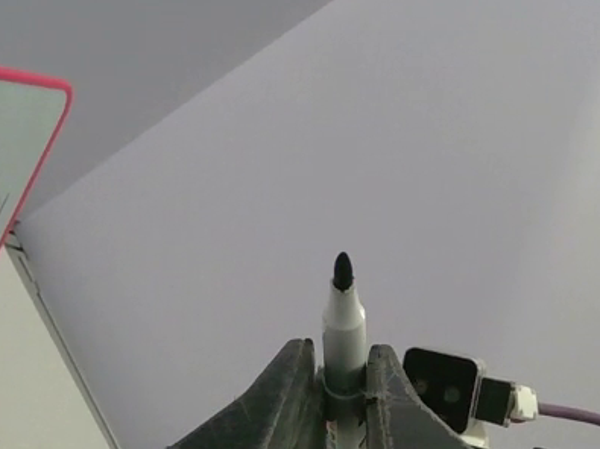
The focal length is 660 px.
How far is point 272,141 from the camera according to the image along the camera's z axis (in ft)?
3.019

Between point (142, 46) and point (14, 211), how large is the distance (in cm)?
39.2

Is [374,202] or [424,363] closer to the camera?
[424,363]

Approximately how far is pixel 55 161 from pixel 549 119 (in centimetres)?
65.4

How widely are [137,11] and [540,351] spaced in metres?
0.611

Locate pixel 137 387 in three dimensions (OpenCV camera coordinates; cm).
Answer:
(-21.4, 21.8, 88.3)

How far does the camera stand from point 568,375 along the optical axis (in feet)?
2.436

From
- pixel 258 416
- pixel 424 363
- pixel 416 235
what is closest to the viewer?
pixel 258 416

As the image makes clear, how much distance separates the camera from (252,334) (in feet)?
2.820

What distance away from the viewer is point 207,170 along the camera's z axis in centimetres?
93.6

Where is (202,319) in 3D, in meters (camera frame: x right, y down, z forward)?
(-0.127, 0.127, 0.883)

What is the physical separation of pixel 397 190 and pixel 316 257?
0.136 metres

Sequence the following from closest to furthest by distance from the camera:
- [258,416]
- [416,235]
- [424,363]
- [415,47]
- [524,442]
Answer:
[258,416] < [424,363] < [524,442] < [416,235] < [415,47]

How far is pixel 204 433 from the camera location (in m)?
0.092

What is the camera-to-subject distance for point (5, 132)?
0.412m

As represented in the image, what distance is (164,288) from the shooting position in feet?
2.981

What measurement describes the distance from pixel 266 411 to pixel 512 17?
2.884 ft

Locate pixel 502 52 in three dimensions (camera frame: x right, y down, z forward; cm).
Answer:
(26.7, -22.6, 86.4)

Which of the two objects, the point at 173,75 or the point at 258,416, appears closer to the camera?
the point at 258,416

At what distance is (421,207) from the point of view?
84.1 cm

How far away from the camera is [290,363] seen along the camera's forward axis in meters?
0.123

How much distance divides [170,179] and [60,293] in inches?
8.77

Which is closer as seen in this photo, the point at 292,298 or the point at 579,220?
the point at 579,220
